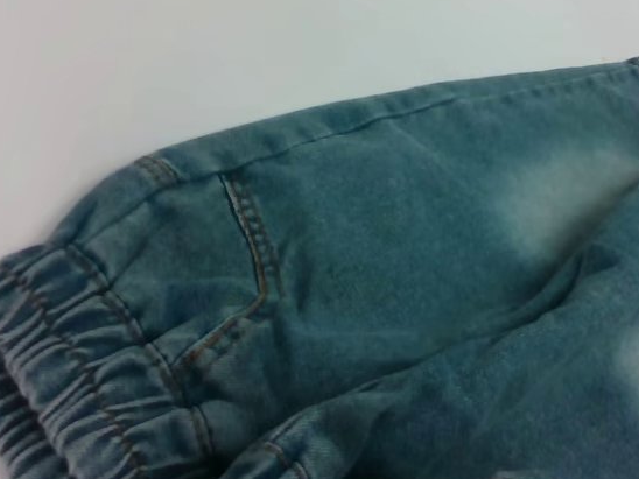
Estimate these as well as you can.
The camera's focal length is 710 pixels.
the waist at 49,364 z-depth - 220 millimetres.
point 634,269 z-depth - 334 millimetres.
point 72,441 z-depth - 208 millimetres.
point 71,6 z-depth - 345 millimetres.
